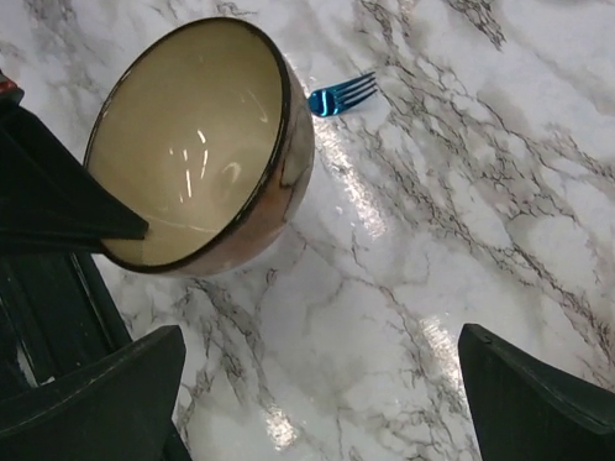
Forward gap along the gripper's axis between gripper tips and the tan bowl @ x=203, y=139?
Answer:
15.9 cm.
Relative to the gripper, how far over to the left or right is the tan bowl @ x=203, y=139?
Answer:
Left 7.1 cm.
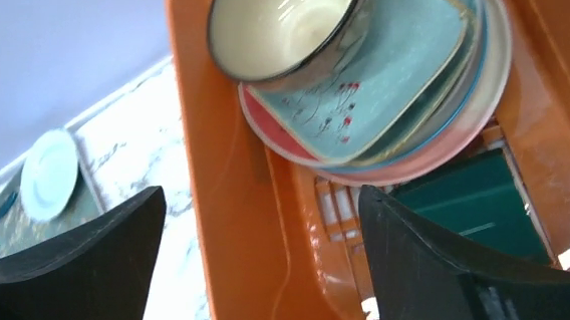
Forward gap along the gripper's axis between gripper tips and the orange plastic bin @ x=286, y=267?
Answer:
5.9 cm.
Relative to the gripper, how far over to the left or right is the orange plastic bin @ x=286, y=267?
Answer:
Right 1.5 cm.
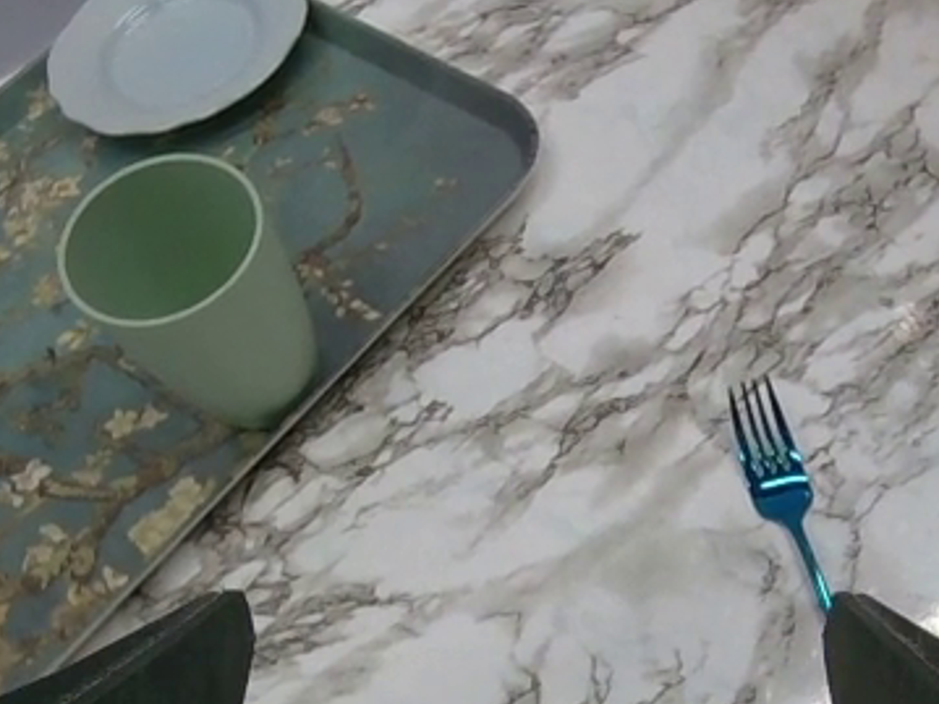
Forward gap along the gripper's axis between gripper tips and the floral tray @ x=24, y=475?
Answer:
22.3 cm.
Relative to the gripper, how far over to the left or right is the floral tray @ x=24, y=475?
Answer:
Left 24.8 cm.
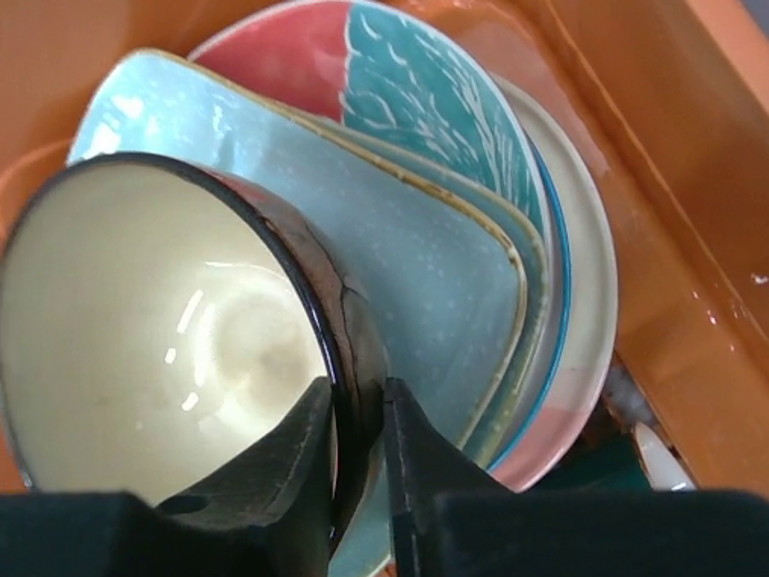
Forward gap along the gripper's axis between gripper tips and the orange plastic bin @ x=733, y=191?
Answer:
5.3 cm.
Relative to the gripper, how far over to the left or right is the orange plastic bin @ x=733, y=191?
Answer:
Right 10.6 cm.
